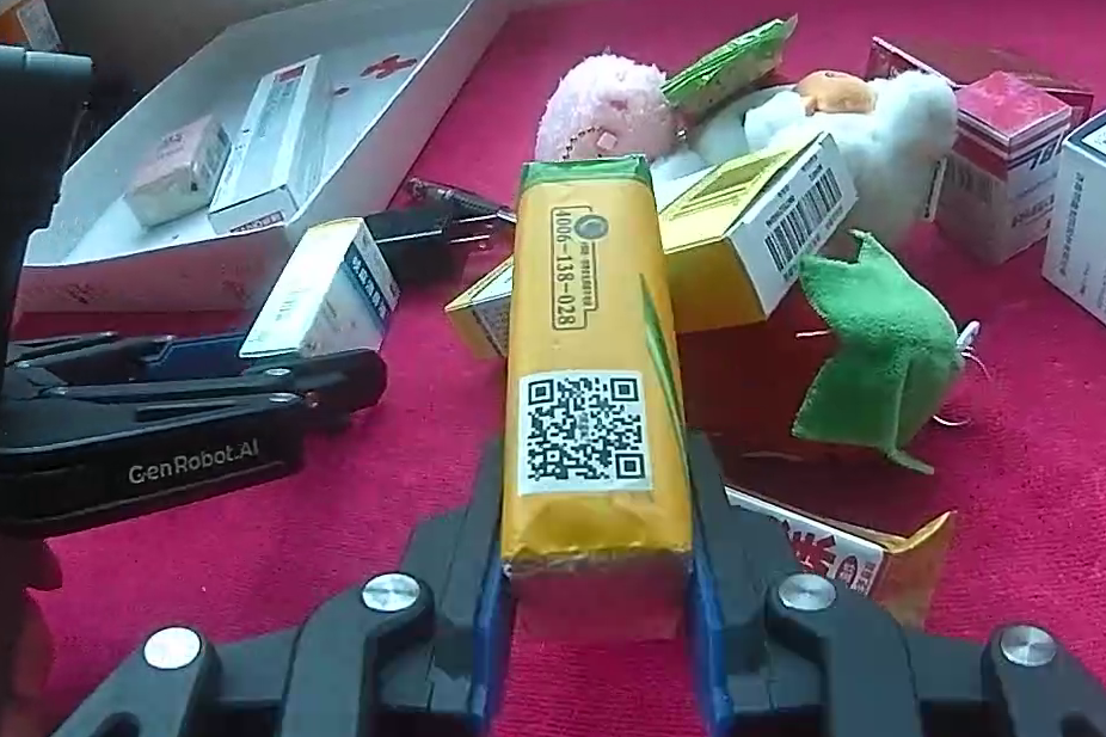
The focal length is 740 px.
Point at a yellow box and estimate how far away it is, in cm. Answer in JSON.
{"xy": [596, 505], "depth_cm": 8.8}
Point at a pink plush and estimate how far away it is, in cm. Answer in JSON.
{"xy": [603, 111], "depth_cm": 24.1}
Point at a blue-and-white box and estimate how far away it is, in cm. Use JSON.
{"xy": [331, 300], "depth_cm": 21.4}
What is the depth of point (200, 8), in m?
0.55
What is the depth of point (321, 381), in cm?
19.5
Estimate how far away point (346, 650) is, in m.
0.07
